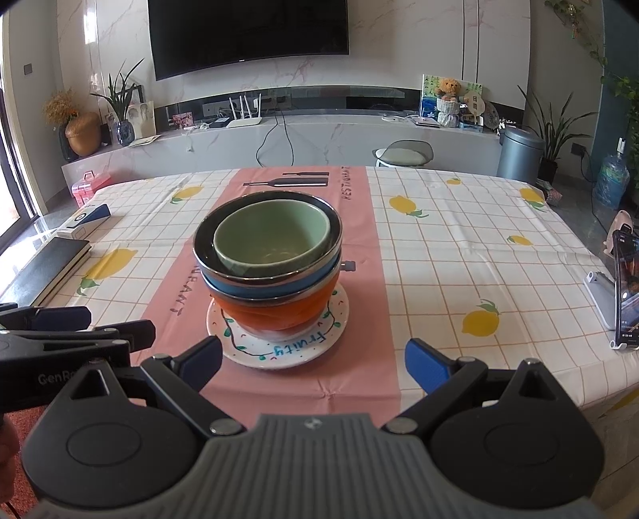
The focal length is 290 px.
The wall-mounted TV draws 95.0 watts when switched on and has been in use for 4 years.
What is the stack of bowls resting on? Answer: A white decorated plate
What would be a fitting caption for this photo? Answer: A robotic gripper faces nested bowls on a table in a bright living room.
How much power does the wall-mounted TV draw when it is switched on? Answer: The TV draws 95.0 watts when switched on.
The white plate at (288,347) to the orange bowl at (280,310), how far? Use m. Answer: Approximately 0.062 meters.
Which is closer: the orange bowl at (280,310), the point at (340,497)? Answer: The point at (340,497), by the look of it.
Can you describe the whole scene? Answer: A black gripper reaches toward a table in a living room, where nested bowls sit on a plate over a pink strip and a fruit-print cloth. Behind the table are a wall-mounted TV, a long marble-look console and several potted plants.
